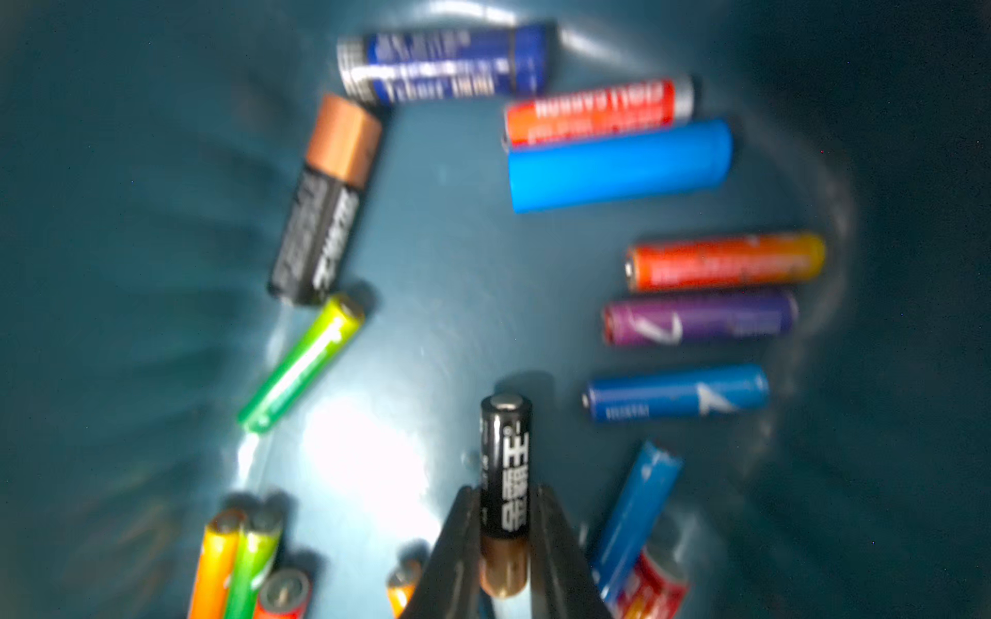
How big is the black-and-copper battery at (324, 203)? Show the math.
Actual span ≈ 4.5 cm
Edges: (294, 304), (355, 104)
Span in pixels = √((355 − 294)² + (304 − 104)²) = 209 px
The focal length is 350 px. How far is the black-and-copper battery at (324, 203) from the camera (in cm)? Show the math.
Distance from the camera = focal length × actual span / span in pixels = 350 × 4.5 / 209 = 7.5 cm
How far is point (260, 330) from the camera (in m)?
0.094
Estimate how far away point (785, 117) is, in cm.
7.8
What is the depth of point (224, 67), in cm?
6.9
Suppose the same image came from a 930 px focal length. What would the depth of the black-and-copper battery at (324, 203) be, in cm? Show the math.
Distance from the camera = focal length × actual span / span in pixels = 930 × 4.5 / 209 = 20.0 cm
